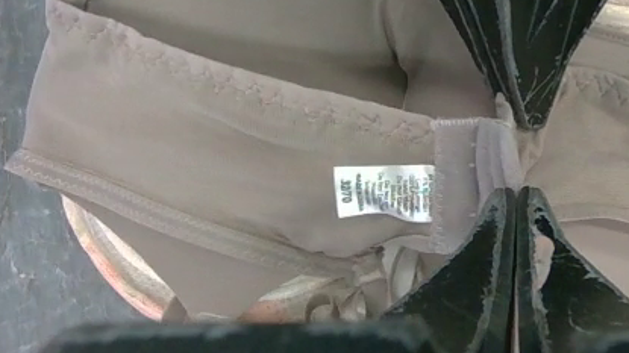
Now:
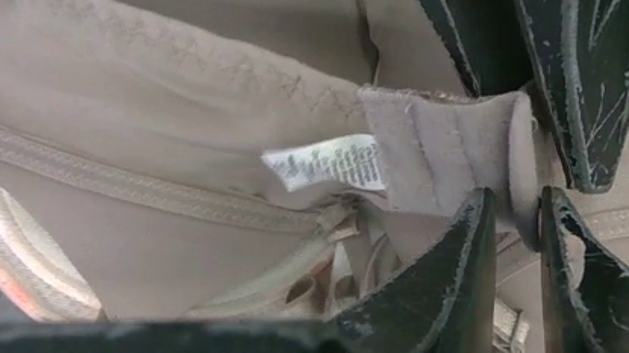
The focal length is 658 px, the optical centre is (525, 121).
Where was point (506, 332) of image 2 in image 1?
hidden
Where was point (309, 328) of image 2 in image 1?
on the gripper
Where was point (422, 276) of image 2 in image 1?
on the gripper
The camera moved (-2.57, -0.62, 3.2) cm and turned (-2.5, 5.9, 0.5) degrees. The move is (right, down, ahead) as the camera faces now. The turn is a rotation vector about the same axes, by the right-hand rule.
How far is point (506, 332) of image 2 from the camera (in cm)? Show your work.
In image 1: hidden, so can't triangulate
Estimated depth ≈ 21.8 cm
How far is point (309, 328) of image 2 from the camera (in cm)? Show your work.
In image 1: it moves with the camera, so can't triangulate
Estimated depth ≈ 3.5 cm
